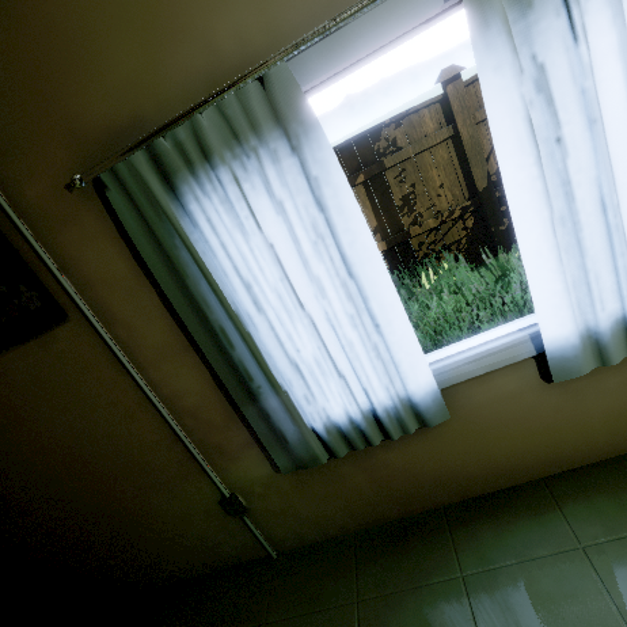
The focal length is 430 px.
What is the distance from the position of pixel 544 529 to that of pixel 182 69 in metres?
2.31

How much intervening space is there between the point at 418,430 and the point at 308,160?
1.29 metres

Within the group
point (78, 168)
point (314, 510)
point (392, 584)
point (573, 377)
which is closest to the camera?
point (78, 168)

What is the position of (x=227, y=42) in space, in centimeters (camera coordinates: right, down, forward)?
(-28, -86, 147)

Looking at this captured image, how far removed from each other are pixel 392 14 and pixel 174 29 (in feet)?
2.26

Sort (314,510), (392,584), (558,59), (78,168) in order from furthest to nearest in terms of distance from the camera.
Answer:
(314,510), (392,584), (78,168), (558,59)

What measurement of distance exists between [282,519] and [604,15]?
243cm

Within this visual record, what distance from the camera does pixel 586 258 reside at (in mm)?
1617

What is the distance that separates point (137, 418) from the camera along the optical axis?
2075 millimetres

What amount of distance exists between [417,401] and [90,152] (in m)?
1.61

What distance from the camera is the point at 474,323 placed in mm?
4550

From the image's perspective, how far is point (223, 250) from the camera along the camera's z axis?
65.7 inches

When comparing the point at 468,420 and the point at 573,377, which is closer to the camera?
the point at 573,377

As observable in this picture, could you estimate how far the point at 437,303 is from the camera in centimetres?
529

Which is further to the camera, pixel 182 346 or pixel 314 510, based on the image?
pixel 314 510

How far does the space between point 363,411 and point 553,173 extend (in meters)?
1.16

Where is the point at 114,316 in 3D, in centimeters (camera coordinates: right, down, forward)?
(-86, 2, 187)

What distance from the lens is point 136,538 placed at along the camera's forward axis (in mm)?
2414

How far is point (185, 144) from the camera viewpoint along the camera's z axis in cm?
153

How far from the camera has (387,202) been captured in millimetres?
6350

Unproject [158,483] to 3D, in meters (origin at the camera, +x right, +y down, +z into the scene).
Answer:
(-0.83, 0.92, 2.24)

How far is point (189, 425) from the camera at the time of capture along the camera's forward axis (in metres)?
2.08

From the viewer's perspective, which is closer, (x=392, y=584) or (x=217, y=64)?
(x=217, y=64)
